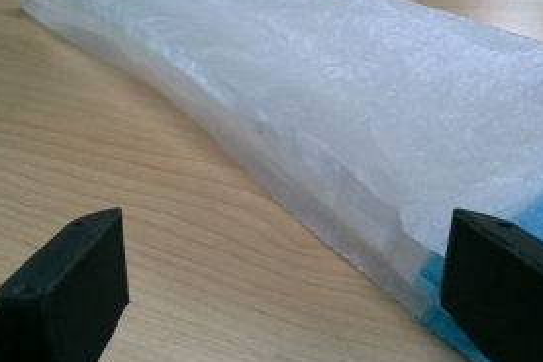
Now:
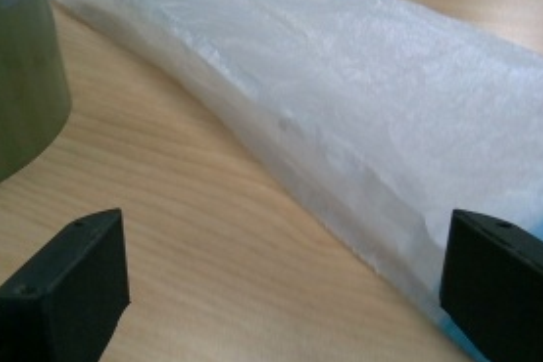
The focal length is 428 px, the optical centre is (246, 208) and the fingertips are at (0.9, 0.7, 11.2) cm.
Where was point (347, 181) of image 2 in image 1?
[324, 180]
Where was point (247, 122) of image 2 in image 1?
[227, 129]
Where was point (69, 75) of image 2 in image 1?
[57, 98]
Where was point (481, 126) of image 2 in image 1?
[465, 114]
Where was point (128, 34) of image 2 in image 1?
[113, 52]
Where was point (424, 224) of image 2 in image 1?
[400, 217]
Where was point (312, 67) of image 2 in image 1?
[292, 69]
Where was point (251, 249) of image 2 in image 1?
[235, 256]
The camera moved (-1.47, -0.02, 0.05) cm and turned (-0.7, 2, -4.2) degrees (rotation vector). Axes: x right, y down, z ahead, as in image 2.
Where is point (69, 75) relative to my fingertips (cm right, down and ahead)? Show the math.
In image 1: (57, 98)
Lens distortion: small
Corrected for the turn = (57, 98) rotated by (0.7, -2, 4.2) degrees = (47, 76)
Shift in x = 47 − 69 = -22 px
Pixels from centre = 47 − 246 = -199 px
Depth = (focal length × move right − pixels from centre × move ahead) ÷ shift = (428 × (-1.47) − (-199) × 0.05) ÷ (-22) = (-629.16 − (-9.95)) ÷ (-22) = -619.21 ÷ (-22) = 28.1 cm
Right of the camera = (x − centre x) × depth ÷ focal length = (69 − 246) × 28.1 ÷ 428 = -11.6 cm
Down from the camera = (y − centre y) × depth ÷ focal length = (75 − 208) × 28.1 ÷ 428 = -8.7 cm
Offset = (right, down, depth) − fingertips = (-11.6, -8.7, 28.1) − (0.9, 0.7, 11.2) = (-12.5, -9.4, 16.9) cm
Would closing now pinch that exact spot? no
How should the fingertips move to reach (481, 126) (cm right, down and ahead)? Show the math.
In image 1: (465, 114)
Lens distortion: small
Corrected for the turn = (465, 114) rotated by (0.7, -2, 4.2) degrees = (453, 126)
Shift in x = 453 − 481 = -28 px
Pixels from centre = 453 − 246 = 207 px
Depth = (focal length × move right − pixels from centre × move ahead) ÷ shift = (428 × (-1.47) − 207 × 0.05) ÷ (-28) = (-629.16 − 10.35) ÷ (-28) = -639.51 ÷ (-28) = 22.8 cm
Right of the camera = (x − centre x) × depth ÷ focal length = (481 − 246) × 22.8 ÷ 428 = 12.5 cm
Down from the camera = (y − centre y) × depth ÷ focal length = (126 − 208) × 22.8 ÷ 428 = -4.4 cm
Offset = (right, down, depth) − fingertips = (12.5, -4.4, 22.8) − (0.9, 0.7, 11.2) = (11.6, -5.1, 11.6) cm
Would closing now pinch that exact spot? no
